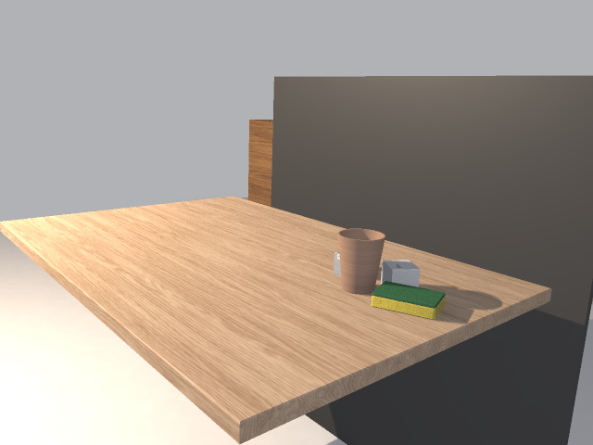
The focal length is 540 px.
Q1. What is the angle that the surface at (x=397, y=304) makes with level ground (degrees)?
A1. Approximately 89 degrees.

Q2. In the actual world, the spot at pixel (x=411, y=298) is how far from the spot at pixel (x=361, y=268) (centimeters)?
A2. Approximately 11.5 centimetres.

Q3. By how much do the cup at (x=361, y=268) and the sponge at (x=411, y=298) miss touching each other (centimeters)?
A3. Approximately 1.8 centimetres.

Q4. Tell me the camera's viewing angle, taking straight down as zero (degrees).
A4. Approximately 77 degrees.

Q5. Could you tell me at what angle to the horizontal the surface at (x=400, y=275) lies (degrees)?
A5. Approximately 90 degrees.

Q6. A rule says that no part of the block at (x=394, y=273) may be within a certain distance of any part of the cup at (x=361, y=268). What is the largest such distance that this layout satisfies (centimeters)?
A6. Approximately 1.7 centimetres.

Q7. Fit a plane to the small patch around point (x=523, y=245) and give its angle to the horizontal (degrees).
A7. Approximately 90 degrees.

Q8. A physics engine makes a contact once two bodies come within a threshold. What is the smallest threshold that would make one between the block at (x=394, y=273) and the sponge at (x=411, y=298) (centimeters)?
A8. Approximately 0.6 centimetres.

